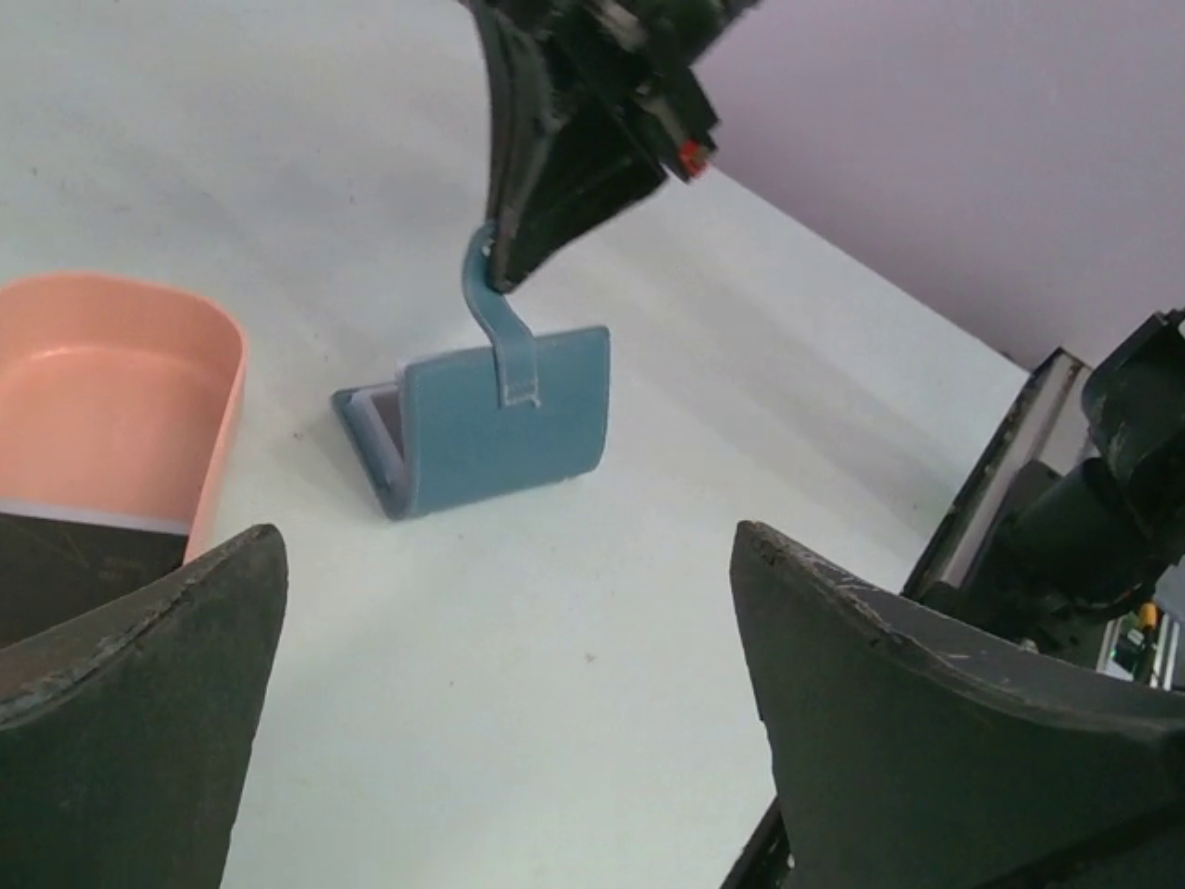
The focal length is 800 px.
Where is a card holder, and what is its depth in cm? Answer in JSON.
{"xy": [497, 417], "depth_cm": 33.0}
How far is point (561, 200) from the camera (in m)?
0.304
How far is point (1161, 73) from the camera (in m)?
0.563
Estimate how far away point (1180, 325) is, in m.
0.364
